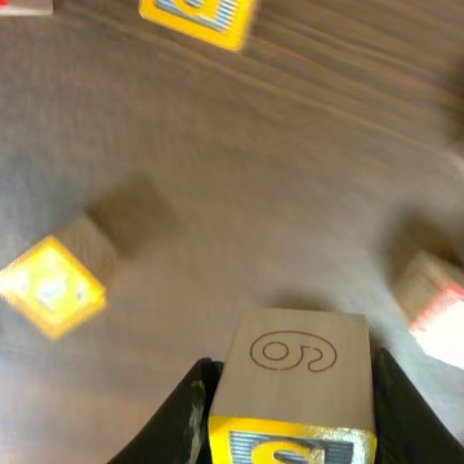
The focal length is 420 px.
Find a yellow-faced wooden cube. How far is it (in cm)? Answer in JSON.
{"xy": [291, 410], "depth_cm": 7.3}
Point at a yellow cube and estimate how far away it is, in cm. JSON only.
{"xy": [214, 19], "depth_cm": 12.1}
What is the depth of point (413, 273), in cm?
19.2
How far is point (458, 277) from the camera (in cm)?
17.6
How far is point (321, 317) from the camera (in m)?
0.093
